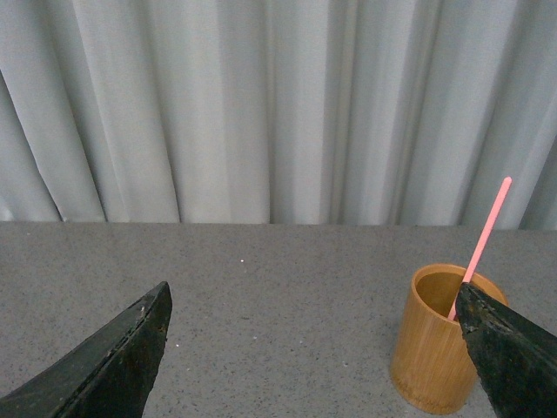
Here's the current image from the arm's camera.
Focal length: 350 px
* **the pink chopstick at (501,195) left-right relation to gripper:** right
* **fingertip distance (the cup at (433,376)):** 29.0 cm
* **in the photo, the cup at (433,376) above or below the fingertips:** below
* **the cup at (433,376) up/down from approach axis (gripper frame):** down: 22.3 cm
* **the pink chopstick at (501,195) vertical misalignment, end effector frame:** down: 7.7 cm
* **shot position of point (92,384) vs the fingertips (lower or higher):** lower
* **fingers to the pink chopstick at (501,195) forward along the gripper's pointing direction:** 21.2 cm
